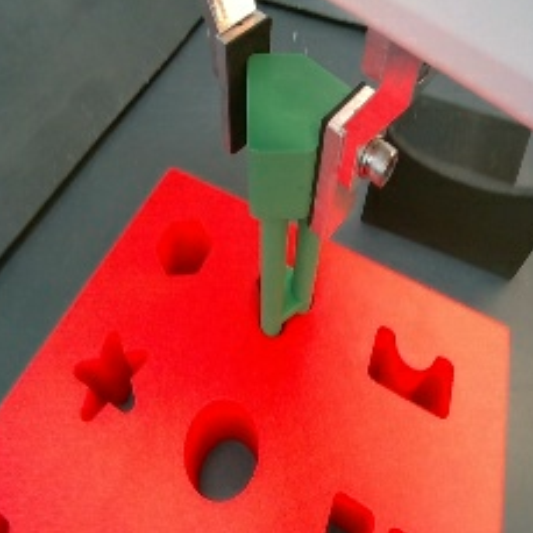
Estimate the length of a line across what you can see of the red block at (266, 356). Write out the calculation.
Physical size ≈ 24.9 cm
Edge pixels: (38, 356), (506, 356)
Size in the image = 506 - 38 = 468 px
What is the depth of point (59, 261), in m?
0.29
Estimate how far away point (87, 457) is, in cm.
16.8
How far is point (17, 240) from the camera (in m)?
0.30
